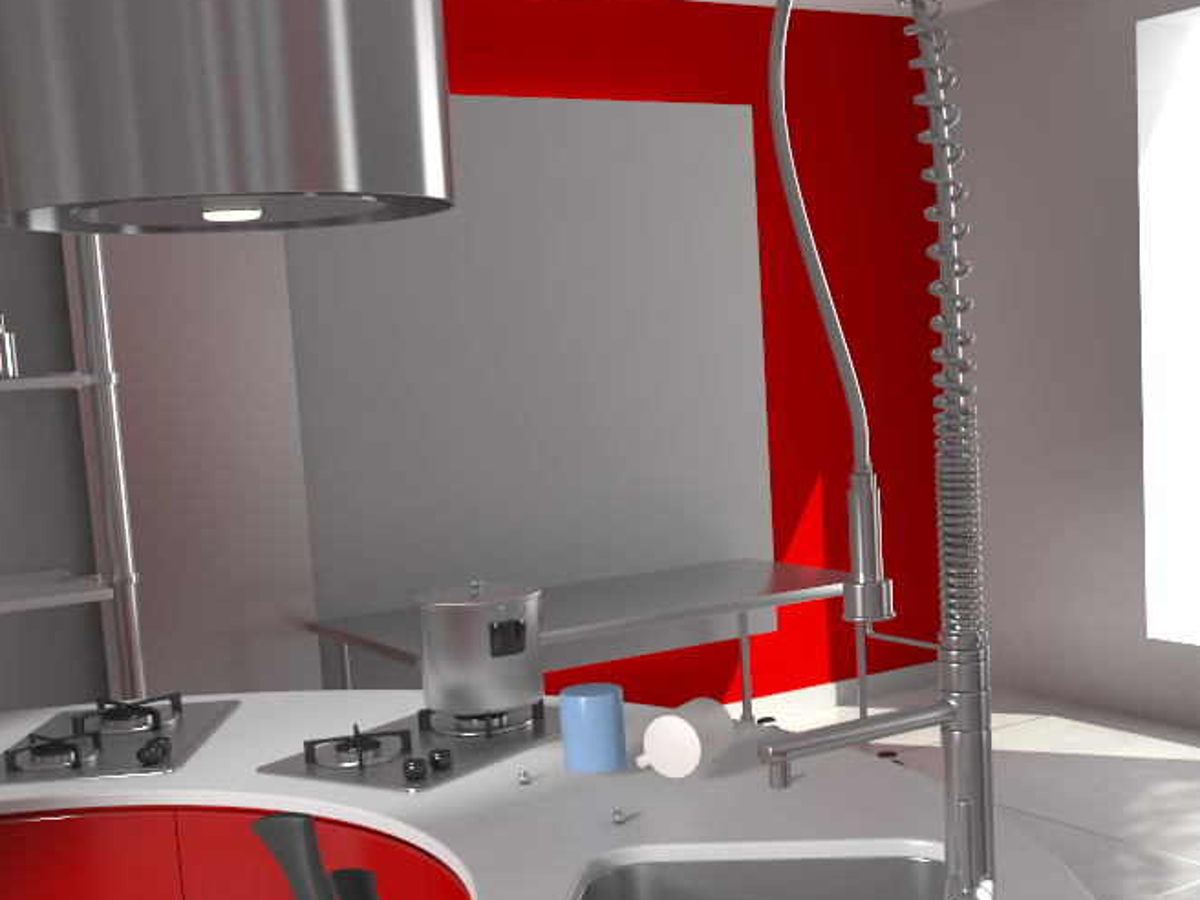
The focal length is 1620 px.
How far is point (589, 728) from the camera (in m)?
2.055
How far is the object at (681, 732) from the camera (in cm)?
205.2
